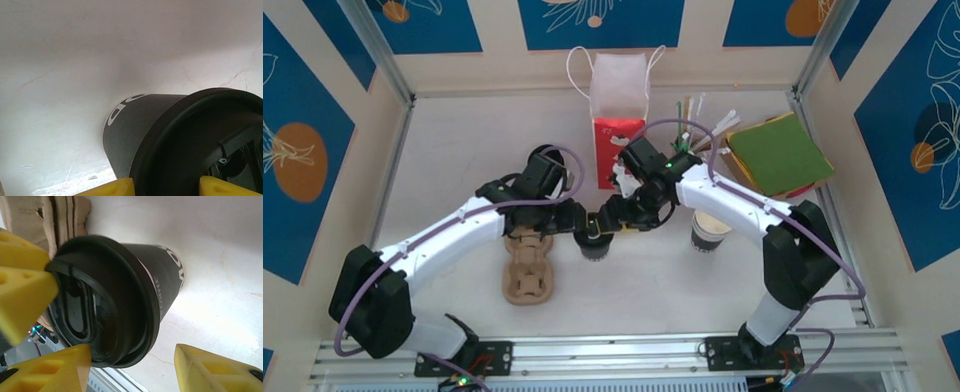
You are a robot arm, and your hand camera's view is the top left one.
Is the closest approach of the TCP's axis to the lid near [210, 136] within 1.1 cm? No
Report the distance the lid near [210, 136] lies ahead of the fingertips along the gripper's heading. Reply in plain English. Projected onto the approach axis, the distance from the fingertips to the lid near [210, 136] comes to 0.3 in.
